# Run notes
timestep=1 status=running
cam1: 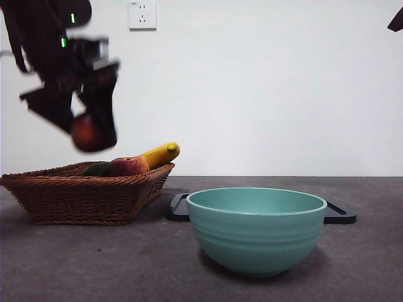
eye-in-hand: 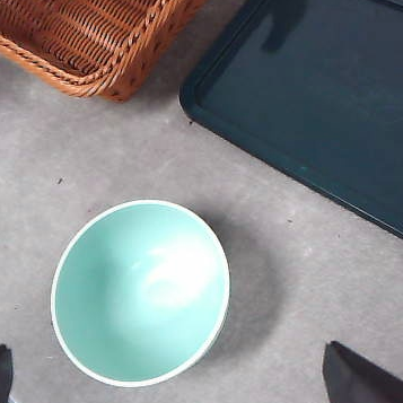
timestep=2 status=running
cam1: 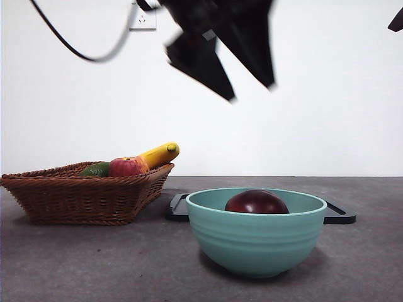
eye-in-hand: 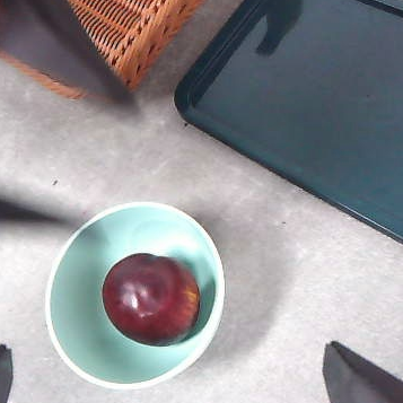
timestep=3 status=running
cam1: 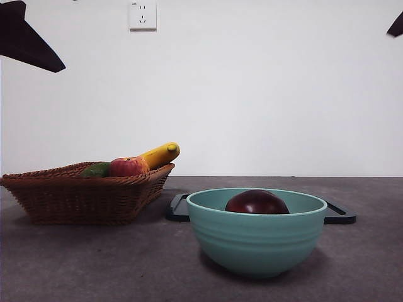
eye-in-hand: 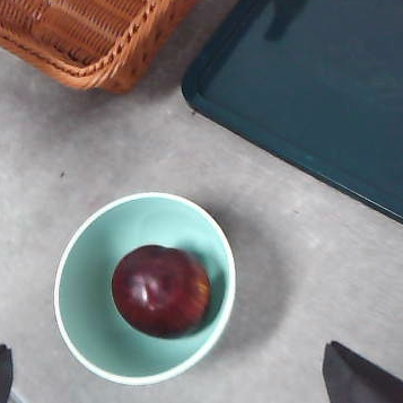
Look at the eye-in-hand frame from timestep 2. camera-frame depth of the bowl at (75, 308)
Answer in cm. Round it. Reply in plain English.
The bowl at (75, 308) lies at roughly 34 cm from the camera.

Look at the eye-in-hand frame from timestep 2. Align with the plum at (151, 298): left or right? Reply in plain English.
Compared with the jaws, the plum at (151, 298) is off to the left.

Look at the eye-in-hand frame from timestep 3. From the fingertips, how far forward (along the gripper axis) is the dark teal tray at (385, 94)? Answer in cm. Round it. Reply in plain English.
The forward distance from the fingertips along the approach axis to the dark teal tray at (385, 94) is 26 cm.

